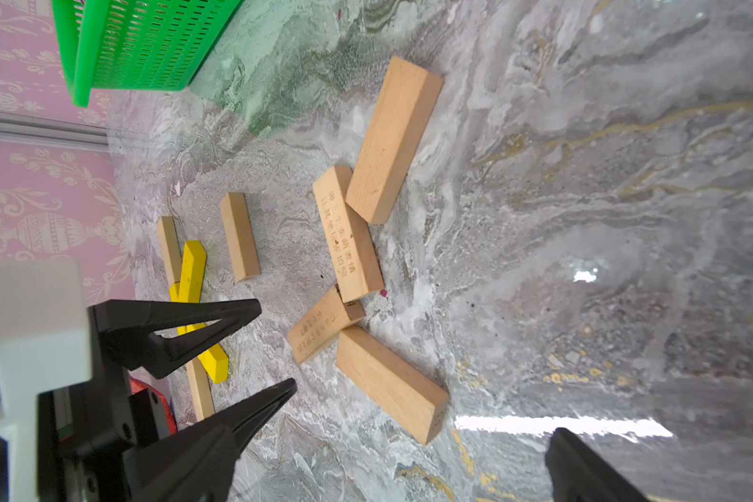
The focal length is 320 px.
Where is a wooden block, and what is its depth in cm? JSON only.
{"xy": [401, 389], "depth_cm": 17.4}
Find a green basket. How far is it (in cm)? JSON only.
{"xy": [138, 39], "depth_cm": 26.2}
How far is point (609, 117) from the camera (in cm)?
11.3
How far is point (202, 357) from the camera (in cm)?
38.5
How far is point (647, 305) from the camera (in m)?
0.111
